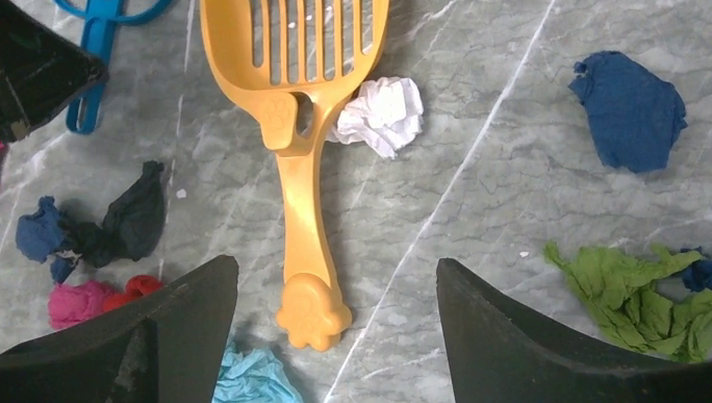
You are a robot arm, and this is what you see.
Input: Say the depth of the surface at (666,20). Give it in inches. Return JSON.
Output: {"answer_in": 8.3}
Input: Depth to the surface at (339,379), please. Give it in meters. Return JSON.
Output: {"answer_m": 0.250}
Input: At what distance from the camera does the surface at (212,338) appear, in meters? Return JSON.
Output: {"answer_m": 0.124}
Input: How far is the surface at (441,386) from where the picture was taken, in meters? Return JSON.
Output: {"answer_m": 0.235}
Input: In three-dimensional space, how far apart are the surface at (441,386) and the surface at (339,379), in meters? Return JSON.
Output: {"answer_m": 0.056}
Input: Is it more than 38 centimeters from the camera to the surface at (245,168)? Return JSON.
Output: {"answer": false}
